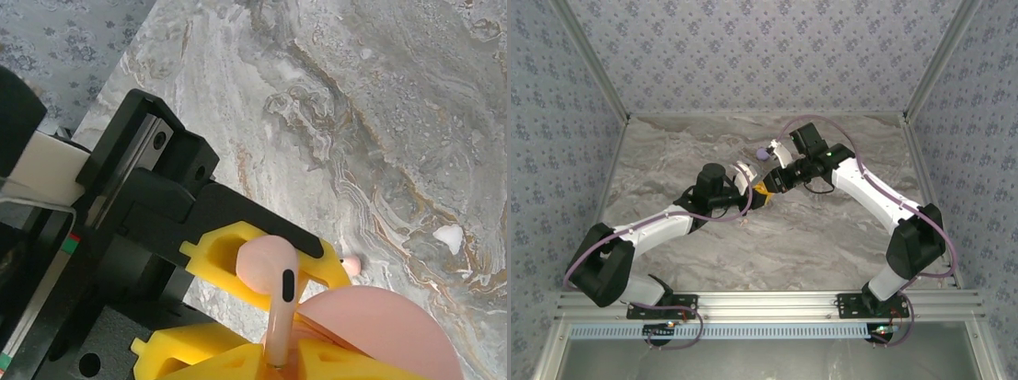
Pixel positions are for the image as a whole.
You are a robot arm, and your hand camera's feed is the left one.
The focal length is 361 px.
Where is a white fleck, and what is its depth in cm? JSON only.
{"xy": [449, 237], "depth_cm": 26.0}
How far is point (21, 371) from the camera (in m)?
0.09
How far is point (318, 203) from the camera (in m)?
0.32
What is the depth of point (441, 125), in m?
0.28
